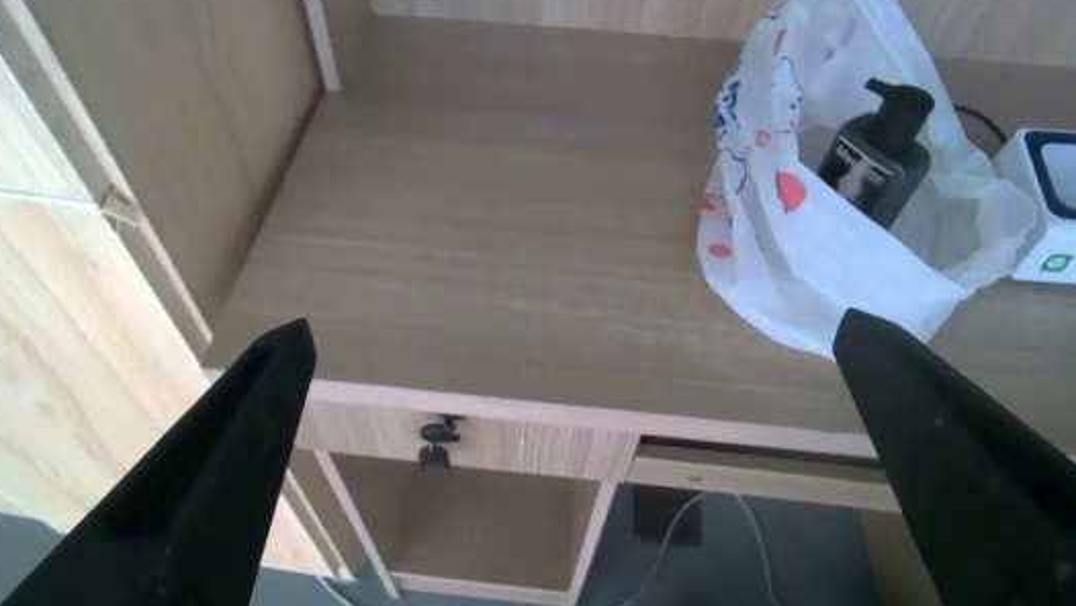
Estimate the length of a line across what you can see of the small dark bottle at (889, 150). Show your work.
Real span ≈ 6.3 cm
Edge pixels: (845, 124), (926, 171)
Apparent span = sqrt((926 - 845)^2 + (171 - 124)^2) = 94 px
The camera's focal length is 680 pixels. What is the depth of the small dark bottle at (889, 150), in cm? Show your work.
Distance = focal length * real span / apparent span = 680 * 6.3 / 94 = 45.6 cm
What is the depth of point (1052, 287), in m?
0.529
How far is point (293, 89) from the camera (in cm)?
59.4
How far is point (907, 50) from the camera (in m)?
0.549
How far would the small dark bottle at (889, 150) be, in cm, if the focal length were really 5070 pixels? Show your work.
Distance = focal length * real span / apparent span = 5070 * 6.3 / 94 = 339.8 cm
